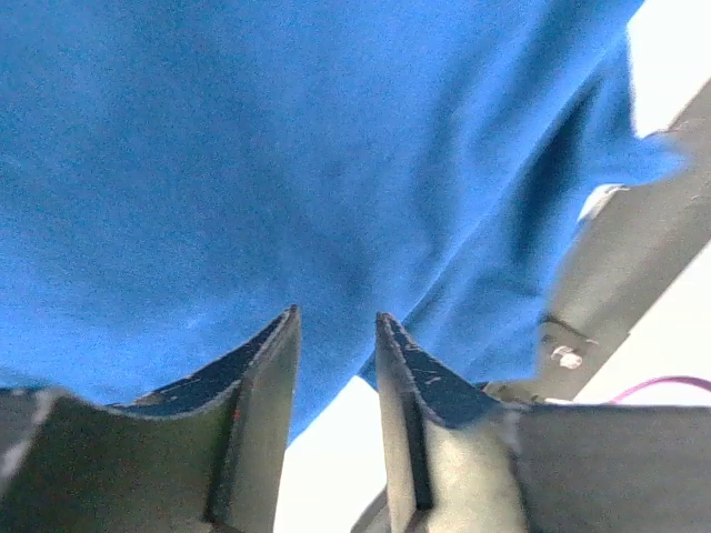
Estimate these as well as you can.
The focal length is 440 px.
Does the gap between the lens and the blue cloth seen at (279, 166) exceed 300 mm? No.
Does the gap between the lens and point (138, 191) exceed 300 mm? No.
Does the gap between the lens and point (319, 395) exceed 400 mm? No.
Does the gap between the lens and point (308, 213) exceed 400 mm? No.
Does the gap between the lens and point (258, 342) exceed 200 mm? No.
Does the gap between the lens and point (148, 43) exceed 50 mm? Yes.
